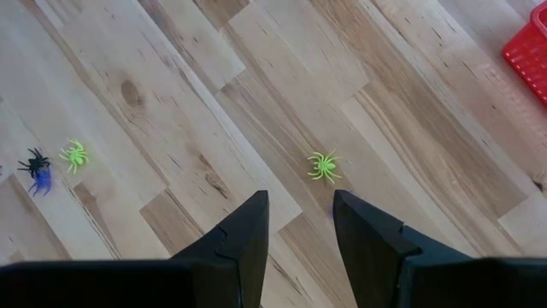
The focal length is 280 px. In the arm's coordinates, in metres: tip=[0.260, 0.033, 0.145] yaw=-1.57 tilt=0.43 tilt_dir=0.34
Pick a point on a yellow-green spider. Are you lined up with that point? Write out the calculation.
Yellow-green spider: at (325, 165)
Spot straight below the gripper: (313, 181)
Gap right in the picture ≈ 0.010 m
Gap up in the picture ≈ 0.016 m
Picture right, in the arm's axes = (cos(yaw), sin(yaw)) = (cos(-1.57), sin(-1.57)) = (0.001, -1.000)
Picture up, in the arm's axes = (-sin(yaw), cos(yaw)) = (1.000, 0.001)
Move = gap right × picture right + gap up × picture up = 0.010 × (0.001, -1.000) + 0.016 × (1.000, 0.001) = (0.016, -0.010) m
Target = tip + move = (0.260, 0.033) + (0.016, -0.010) = (0.276, 0.023) m
Length of the move = √(0.016² + (-0.010)²) = 0.019 m
Lined up (within 0.02 m)? 0.019 < 0.02, so yes
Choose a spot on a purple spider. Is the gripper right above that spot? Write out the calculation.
Purple spider: at (42, 180)
Spot straight below the gripper: (313, 181)
Gap right in the picture ≈ -0.288 m
Gap up in the picture ≈ -0.004 m
Picture right, in the arm's axes = (cos(yaw), sin(yaw)) = (cos(-1.57), sin(-1.57)) = (0.001, -1.000)
Picture up, in the arm's axes = (-sin(yaw), cos(yaw)) = (1.000, 0.001)
Move = gap right × picture right + gap up × picture up = -0.288 × (0.001, -1.000) + (-0.004) × (1.000, 0.001) = (-0.004, 0.288) m
Target = tip + move = (0.260, 0.033) + (-0.004, 0.288) = (0.256, 0.321) m
Length of the move = √((-0.004)² + 0.288²) = 0.288 m
Lined up (within 0.02 m)? 0.288 ≥ 0.02, so no
